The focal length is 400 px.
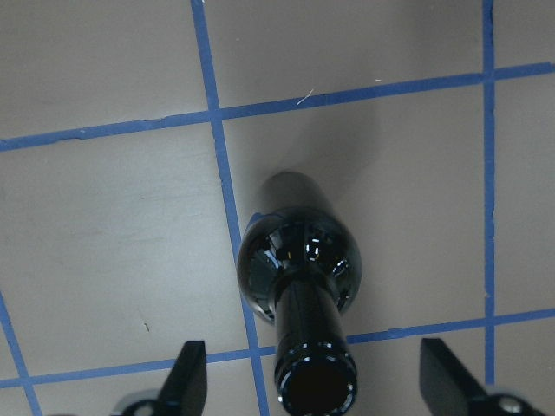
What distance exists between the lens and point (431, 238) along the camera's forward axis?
382 millimetres

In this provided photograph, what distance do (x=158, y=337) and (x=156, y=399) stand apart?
12.43 inches

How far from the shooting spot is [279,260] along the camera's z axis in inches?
8.11

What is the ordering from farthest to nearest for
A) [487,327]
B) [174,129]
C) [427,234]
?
[487,327] → [427,234] → [174,129]

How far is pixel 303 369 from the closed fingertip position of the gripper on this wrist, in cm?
2.8

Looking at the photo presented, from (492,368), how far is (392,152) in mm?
255

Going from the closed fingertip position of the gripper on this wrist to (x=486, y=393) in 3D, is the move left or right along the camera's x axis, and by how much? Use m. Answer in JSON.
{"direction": "right", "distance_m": 0.046}

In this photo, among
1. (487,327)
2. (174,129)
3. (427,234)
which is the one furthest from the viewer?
(487,327)

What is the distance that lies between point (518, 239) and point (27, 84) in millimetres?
467

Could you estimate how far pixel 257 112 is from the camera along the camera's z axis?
35.2cm

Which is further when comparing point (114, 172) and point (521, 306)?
point (521, 306)

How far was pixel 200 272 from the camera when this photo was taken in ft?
1.270

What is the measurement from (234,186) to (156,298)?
0.449ft

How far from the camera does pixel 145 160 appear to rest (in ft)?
1.182

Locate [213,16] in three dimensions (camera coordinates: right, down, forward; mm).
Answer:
(-56, -158, 332)

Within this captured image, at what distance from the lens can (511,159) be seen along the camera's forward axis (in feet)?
1.196

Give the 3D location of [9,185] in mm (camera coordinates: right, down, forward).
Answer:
(-247, -20, 364)

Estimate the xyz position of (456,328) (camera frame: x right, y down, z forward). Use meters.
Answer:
(0.177, 0.122, 0.405)

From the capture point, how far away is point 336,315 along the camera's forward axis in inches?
6.39

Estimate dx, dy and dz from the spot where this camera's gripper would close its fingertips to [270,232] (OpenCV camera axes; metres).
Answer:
(-0.018, -0.045, 0.058)

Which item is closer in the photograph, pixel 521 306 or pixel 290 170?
pixel 290 170

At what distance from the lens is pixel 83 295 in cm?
39.1

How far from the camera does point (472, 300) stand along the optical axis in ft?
1.307

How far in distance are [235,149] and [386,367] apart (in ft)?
0.886

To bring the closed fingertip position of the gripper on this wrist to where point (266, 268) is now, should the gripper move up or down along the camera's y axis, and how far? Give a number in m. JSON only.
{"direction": "up", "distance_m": 0.027}

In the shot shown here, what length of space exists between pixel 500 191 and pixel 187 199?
0.290 m
